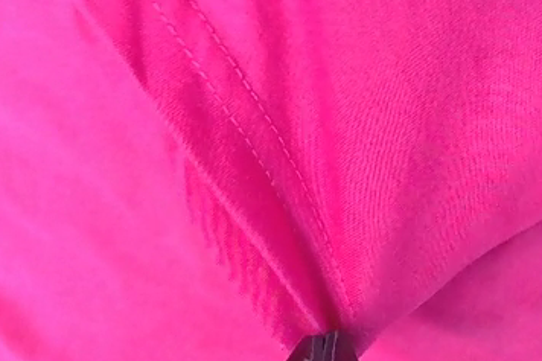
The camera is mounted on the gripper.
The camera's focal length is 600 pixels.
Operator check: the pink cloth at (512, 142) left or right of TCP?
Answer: right
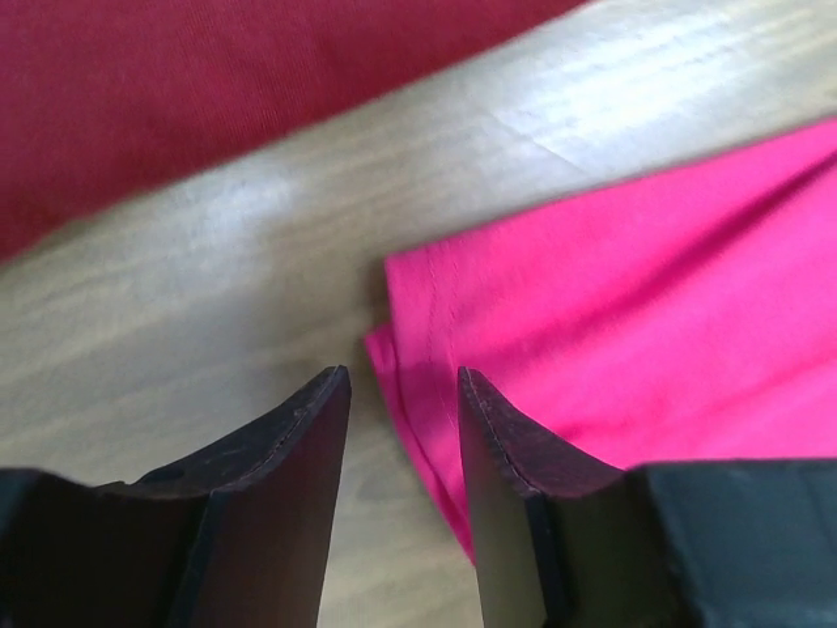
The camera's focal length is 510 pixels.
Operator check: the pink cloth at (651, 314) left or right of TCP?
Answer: right
